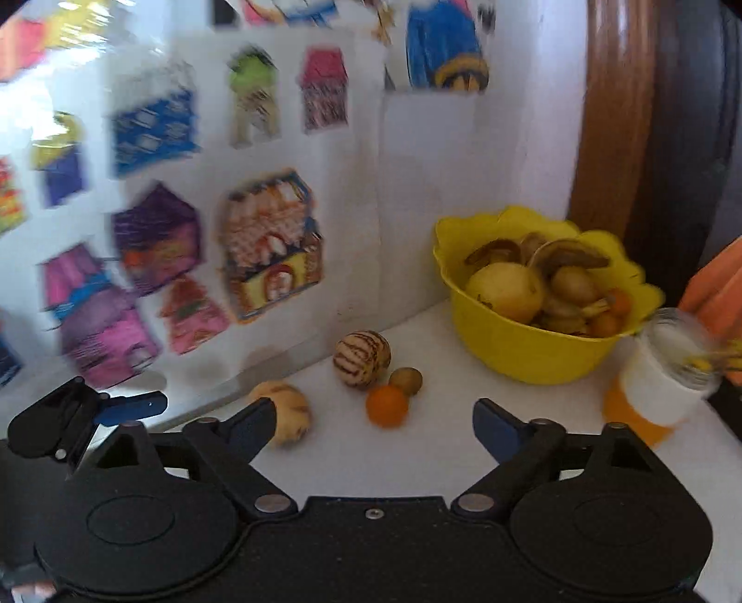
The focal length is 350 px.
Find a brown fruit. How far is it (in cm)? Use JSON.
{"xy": [406, 381], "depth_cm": 28.4}
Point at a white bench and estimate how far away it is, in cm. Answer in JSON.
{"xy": [441, 445], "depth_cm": 25.9}
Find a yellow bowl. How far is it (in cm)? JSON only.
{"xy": [534, 348], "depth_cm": 23.8}
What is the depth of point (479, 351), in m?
0.30
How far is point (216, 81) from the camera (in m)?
0.15
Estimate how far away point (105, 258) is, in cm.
16.7
